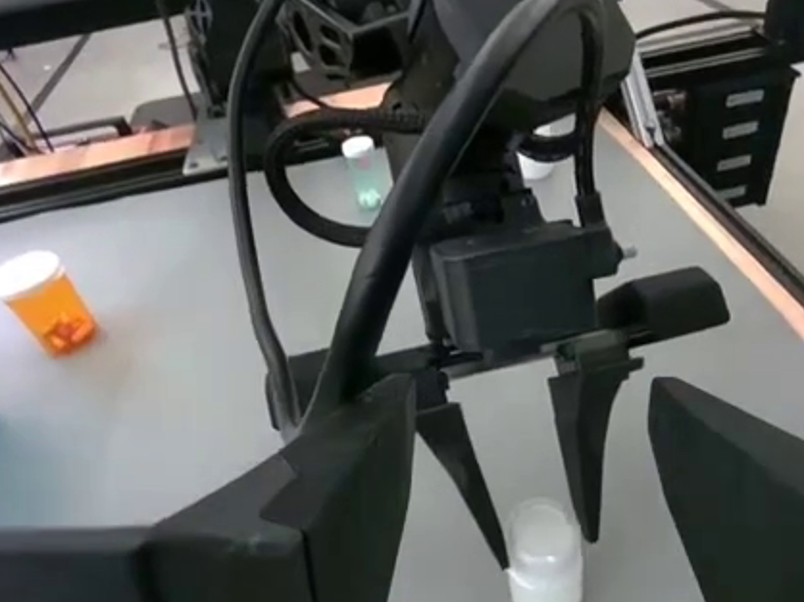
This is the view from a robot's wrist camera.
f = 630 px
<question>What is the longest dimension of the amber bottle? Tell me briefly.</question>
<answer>7.5 cm.</answer>
